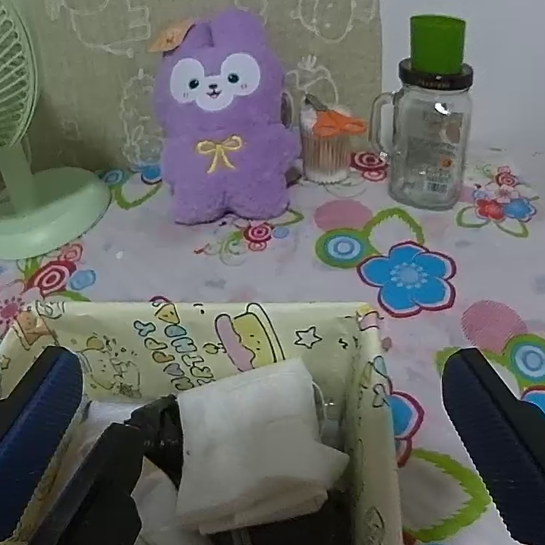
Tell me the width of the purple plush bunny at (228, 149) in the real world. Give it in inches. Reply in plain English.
Maybe 4.8 inches.
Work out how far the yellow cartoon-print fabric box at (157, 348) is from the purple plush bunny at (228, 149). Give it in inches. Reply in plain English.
approx 9.5 inches
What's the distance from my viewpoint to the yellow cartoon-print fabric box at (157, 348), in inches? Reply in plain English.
Somewhere near 9.7 inches.
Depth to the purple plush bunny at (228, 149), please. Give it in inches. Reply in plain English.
The depth is 17.4 inches.
